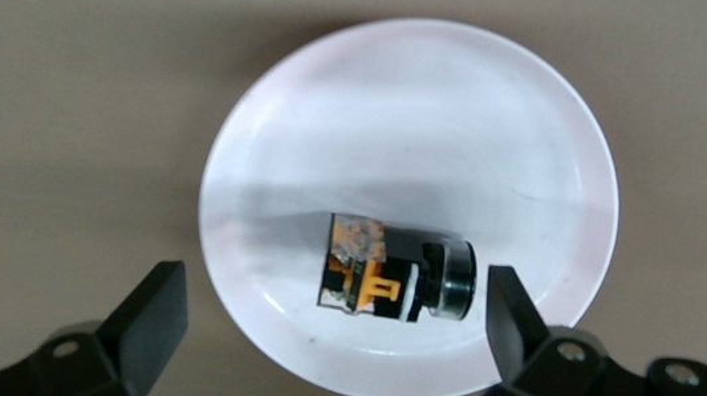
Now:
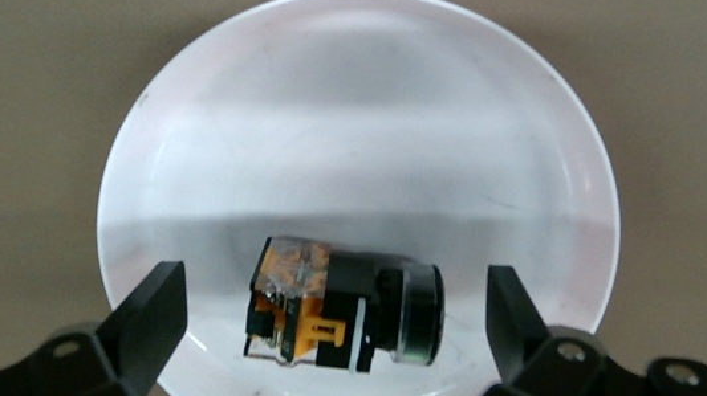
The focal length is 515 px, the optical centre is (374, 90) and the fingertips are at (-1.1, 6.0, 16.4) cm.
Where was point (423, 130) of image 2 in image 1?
[463, 131]
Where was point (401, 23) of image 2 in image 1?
[453, 47]
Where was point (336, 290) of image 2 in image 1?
[394, 257]
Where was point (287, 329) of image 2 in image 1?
[353, 285]
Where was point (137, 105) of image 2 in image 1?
[243, 102]
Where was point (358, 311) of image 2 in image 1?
[412, 274]
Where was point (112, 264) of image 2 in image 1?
[210, 225]
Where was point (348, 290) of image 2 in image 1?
[403, 257]
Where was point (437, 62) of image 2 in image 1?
[478, 79]
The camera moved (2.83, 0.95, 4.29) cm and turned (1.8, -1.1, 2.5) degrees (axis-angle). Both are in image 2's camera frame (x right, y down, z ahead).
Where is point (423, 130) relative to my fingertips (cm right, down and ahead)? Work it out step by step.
In image 1: (463, 131)
Lens distortion: small
Corrected for the turn = (463, 131) rotated by (-1.8, 1.1, -2.5) degrees = (476, 143)
Disparity in x = 476 - 423 = 53 px
Pixels from centre = 476 - 374 = 102 px
Depth = (focal length * move right - pixels from centre * move ahead) / disparity = (515 * 2.83 - 102 * 4.29) / 53 = (1457.45 - 437.58) / 53 = 1019.87 / 53 = 19.2 cm
Right of the camera = (x - centre x) * depth / focal length = (423 - 374) * 19.2 / 515 = 1.8 cm
Down from the camera = (y - centre y) * depth / focal length = (130 - 90) * 19.2 / 515 = 1.5 cm
Offset = (right, down, depth) - fingertips = (1.8, 1.5, 19.2) - (-1.1, 6.0, 16.4) = (2.9, -4.5, 2.8) cm
Between the fingers? no
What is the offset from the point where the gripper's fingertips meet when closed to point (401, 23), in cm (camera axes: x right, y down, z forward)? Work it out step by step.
In image 1: (453, 47)
Lens distortion: small
Corrected for the turn = (453, 47) rotated by (-1.8, 1.1, -2.5) degrees = (461, 60)
Disparity in x = 461 - 401 = 60 px
Pixels from centre = 461 - 374 = 87 px
Depth = (focal length * move right - pixels from centre * move ahead) / disparity = (515 * 2.83 - 87 * 4.29) / 60 = (1457.45 - 373.23) / 60 = 1084.22 / 60 = 18.1 cm
Right of the camera = (x - centre x) * depth / focal length = (401 - 374) * 18.1 / 515 = 0.9 cm
Down from the camera = (y - centre y) * depth / focal length = (23 - 90) * 18.1 / 515 = -2.4 cm
Offset = (right, down, depth) - fingertips = (0.9, -2.4, 18.1) - (-1.1, 6.0, 16.4) = (2.0, -8.4, 1.7) cm
Between the fingers? no
